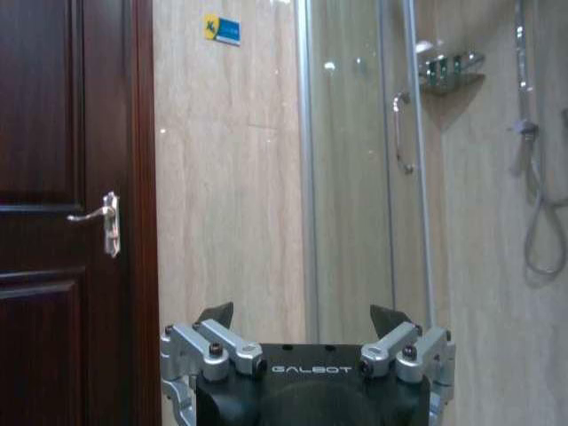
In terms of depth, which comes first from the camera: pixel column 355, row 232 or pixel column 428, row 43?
Pixel column 355, row 232
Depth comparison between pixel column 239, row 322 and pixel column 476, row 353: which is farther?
Pixel column 476, row 353
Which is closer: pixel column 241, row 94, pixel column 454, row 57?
Pixel column 241, row 94
